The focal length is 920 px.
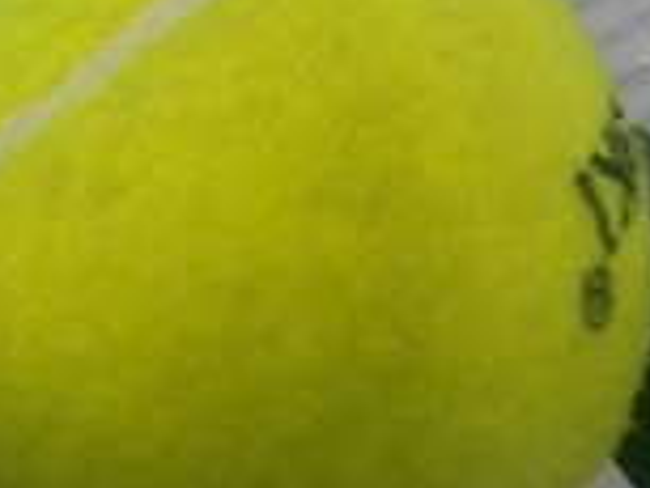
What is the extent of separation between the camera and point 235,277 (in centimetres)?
5.9

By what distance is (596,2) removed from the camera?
0.218 m

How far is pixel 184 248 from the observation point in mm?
58

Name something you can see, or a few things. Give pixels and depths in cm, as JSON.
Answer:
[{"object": "yellow tennis ball", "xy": [235, 273], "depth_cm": 5.9}]

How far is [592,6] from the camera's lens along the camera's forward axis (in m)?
0.217
